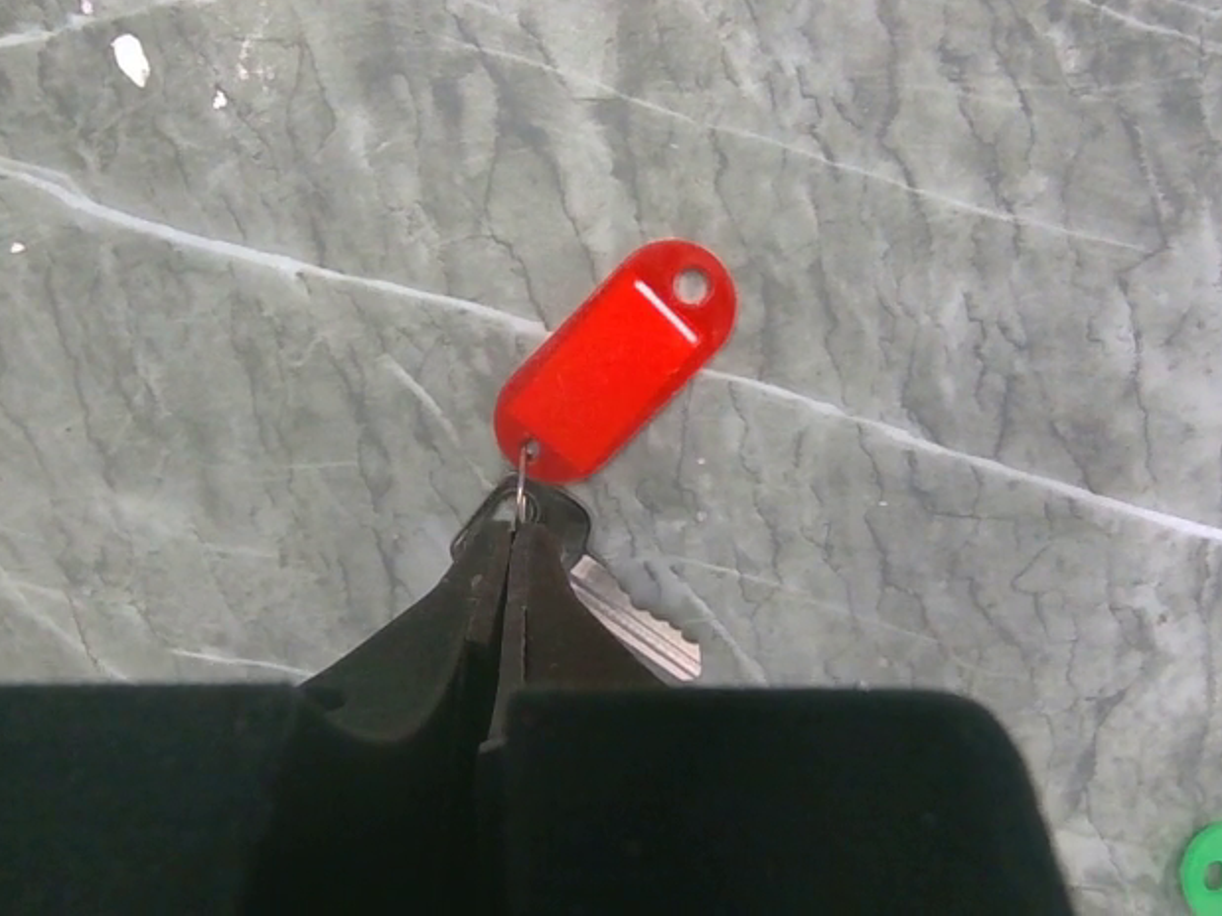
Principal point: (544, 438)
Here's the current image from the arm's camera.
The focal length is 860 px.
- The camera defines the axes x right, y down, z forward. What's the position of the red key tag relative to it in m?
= (0.011, -0.012, 0.142)
